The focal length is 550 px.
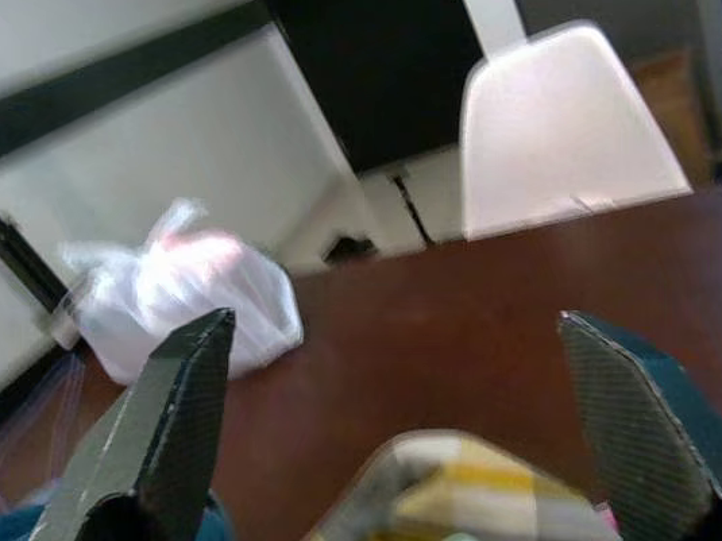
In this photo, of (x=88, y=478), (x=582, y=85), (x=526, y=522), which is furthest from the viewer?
(x=582, y=85)

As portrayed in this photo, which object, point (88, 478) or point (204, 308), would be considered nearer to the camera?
point (88, 478)

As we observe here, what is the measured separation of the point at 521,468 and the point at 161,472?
0.199 m

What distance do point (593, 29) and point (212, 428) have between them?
1.023 metres

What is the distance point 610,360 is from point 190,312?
454 mm

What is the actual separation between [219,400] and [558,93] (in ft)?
3.260

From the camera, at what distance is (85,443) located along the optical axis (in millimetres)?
74

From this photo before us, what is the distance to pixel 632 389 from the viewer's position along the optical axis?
85 millimetres

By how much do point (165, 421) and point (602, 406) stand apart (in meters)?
0.071

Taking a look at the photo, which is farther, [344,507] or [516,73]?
[516,73]

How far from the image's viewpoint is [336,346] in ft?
1.609

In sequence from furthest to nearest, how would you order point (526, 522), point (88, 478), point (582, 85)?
point (582, 85), point (526, 522), point (88, 478)

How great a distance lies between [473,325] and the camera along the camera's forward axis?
41.3 centimetres

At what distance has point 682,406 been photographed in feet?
0.253

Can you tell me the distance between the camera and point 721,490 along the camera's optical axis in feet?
0.214

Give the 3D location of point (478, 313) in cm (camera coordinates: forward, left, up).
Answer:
(42.4, -9.0, -3.3)

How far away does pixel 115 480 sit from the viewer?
0.066 metres

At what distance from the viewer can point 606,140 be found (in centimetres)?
92.4

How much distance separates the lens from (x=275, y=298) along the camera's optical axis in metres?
0.553

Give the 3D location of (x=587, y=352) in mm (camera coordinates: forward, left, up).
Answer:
(100, -41, -15)

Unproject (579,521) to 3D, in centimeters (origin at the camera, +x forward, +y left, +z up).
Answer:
(20.3, -8.0, -9.2)

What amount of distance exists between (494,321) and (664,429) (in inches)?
13.13
